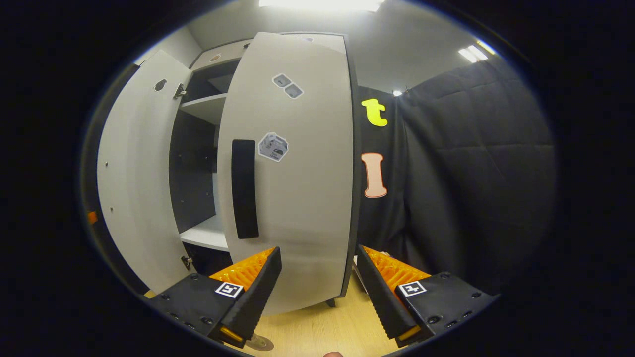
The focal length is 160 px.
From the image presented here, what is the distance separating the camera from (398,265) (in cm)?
9.7

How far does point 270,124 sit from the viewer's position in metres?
0.24

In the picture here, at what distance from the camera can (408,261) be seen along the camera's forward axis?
88.4cm

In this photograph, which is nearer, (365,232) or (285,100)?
(285,100)

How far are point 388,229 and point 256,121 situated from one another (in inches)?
42.94

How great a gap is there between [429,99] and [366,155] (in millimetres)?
645

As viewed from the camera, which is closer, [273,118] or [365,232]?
[273,118]

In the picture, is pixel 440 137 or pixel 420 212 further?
pixel 420 212

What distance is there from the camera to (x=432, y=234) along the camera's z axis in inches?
29.14

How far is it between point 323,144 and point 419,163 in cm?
88.3

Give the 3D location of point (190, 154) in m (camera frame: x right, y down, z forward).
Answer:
(-0.487, -0.121, 0.448)

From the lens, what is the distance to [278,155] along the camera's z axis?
10.01 inches

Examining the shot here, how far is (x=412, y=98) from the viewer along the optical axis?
0.83 metres

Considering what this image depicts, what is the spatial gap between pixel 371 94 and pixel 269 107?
1.07 m

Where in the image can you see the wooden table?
(322, 327)

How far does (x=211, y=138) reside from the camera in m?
0.51

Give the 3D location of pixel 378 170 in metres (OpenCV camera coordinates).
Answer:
(0.386, -0.084, 0.961)

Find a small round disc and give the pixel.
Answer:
(260, 342)

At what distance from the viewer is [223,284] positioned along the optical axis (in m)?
0.06
